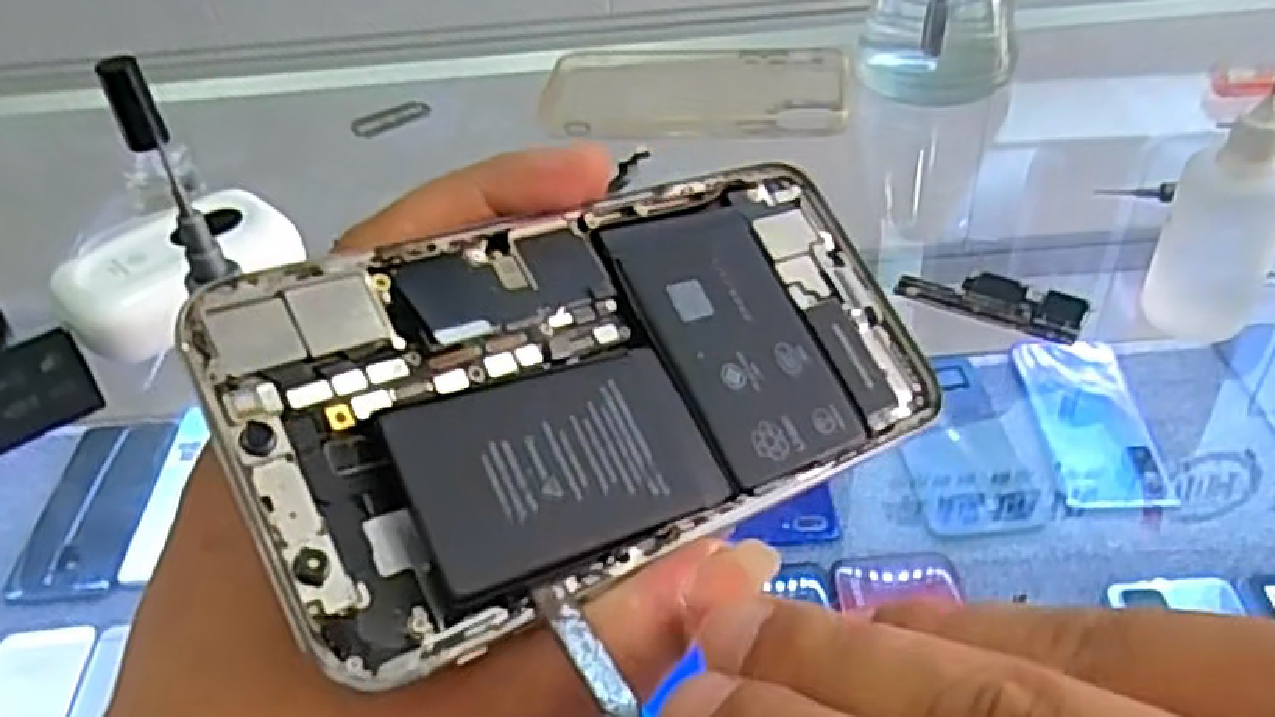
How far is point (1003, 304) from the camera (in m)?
0.386
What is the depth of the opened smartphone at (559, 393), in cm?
19.4
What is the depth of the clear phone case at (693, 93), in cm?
52.3
